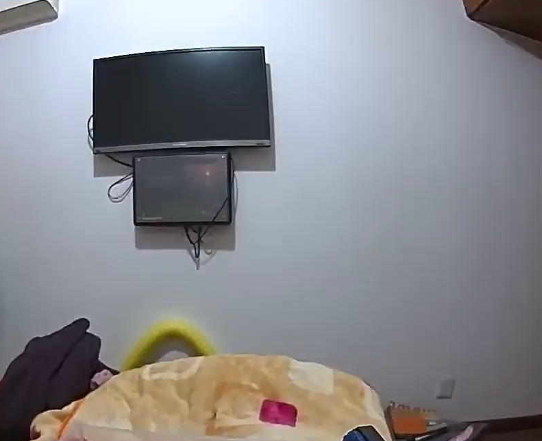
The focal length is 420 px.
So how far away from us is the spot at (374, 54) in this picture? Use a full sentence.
From the lens, the spot at (374, 54) is about 5.9 feet away.
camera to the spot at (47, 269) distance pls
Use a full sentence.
From the lens, the spot at (47, 269) is about 5.5 feet away.
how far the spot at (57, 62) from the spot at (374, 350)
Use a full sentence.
The Euclidean distance from the spot at (57, 62) to the spot at (374, 350) measures 6.3 feet.
